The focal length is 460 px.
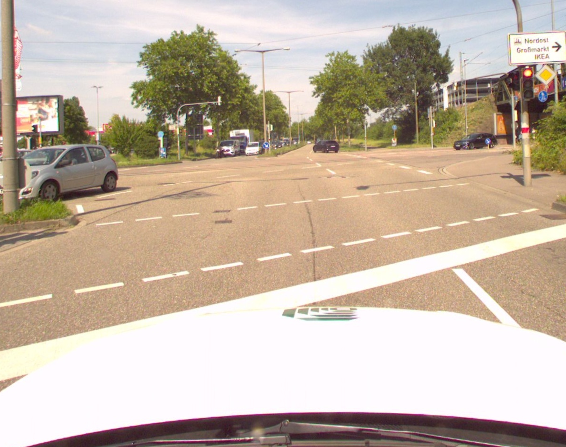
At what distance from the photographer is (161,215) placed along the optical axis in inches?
374

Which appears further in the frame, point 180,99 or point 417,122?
point 417,122

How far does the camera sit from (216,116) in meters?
66.6

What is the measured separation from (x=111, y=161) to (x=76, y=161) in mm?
1505

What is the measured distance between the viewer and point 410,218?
8.36m

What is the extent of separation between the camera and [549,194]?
34.0 feet

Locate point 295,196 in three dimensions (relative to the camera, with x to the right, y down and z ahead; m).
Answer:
(0.33, -0.69, 11.68)

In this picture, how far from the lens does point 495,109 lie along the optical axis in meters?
55.0

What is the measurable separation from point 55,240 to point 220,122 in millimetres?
68622

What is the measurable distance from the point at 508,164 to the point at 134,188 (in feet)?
49.3

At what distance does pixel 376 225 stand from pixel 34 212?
6058 millimetres

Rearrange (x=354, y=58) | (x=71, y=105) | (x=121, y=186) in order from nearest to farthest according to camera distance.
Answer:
(x=121, y=186) → (x=71, y=105) → (x=354, y=58)

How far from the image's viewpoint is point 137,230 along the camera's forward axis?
26.1ft

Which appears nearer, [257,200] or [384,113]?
[257,200]

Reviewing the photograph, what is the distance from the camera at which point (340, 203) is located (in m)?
10.3

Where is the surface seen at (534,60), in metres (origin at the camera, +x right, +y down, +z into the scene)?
(6.63, -4.16, 11.13)

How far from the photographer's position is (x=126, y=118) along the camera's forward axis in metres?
52.7

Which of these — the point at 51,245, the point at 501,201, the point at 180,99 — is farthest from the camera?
the point at 180,99

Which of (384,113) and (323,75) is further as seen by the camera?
(384,113)

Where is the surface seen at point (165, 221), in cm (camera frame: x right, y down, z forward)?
(-217, -7, 884)

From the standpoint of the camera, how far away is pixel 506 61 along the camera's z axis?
11.2 metres

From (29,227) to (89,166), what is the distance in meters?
5.47

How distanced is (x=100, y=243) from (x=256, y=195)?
17.8 feet
